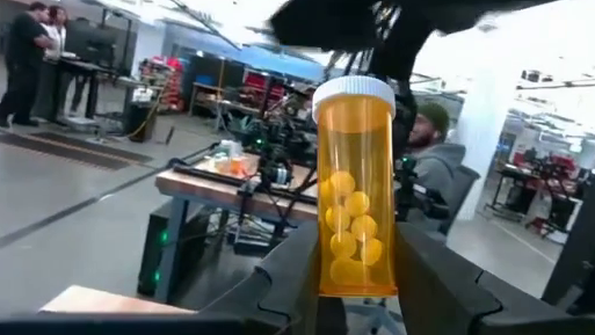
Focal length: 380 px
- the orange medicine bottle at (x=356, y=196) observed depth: 10.2 cm
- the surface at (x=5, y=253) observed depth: 232.4 cm
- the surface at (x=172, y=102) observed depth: 589.0 cm
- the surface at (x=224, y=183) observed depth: 166.7 cm
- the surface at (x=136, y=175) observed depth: 428.5 cm
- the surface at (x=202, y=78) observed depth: 589.8 cm
